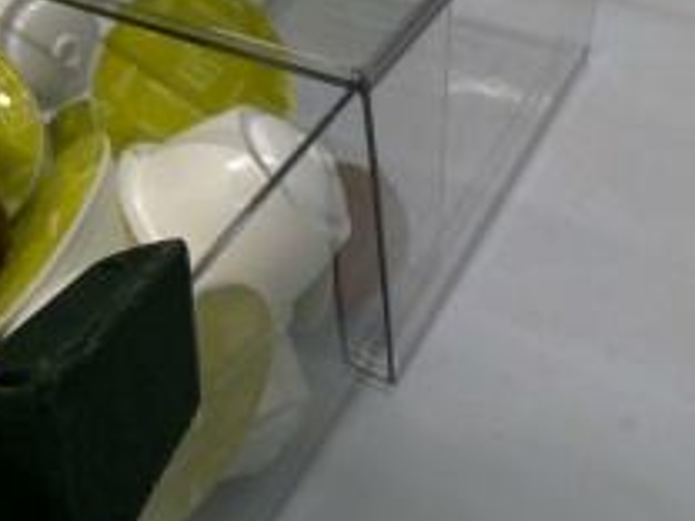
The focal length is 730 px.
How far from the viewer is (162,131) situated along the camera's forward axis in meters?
0.187

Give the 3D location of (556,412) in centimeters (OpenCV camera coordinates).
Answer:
(6.1, 4.4, 20.7)

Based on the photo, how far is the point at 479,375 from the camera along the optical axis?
0.218 meters

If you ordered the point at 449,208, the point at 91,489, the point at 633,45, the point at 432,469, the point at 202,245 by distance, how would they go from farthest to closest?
the point at 633,45
the point at 449,208
the point at 432,469
the point at 202,245
the point at 91,489

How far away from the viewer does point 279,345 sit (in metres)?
0.179

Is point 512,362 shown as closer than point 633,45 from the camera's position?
Yes

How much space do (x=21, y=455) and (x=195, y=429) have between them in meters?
0.073

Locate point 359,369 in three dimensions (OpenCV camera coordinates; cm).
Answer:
(0.4, 3.3, 21.9)

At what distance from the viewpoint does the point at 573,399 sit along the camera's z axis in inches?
8.24

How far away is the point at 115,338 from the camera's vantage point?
7.5cm

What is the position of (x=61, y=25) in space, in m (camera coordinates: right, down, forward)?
(-0.078, -0.065, 0.208)

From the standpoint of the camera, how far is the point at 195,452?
0.462 ft

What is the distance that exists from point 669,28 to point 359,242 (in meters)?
0.227

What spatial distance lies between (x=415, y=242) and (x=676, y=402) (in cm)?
9.1

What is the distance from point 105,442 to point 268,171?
88 millimetres

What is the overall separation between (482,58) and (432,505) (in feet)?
0.401

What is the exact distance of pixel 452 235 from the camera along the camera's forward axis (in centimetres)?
24.8

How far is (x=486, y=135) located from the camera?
232 mm

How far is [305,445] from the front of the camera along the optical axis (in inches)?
7.72

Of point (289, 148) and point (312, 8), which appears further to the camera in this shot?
point (312, 8)

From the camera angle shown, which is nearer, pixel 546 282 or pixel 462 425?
pixel 462 425

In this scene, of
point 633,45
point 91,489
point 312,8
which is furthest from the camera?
point 633,45
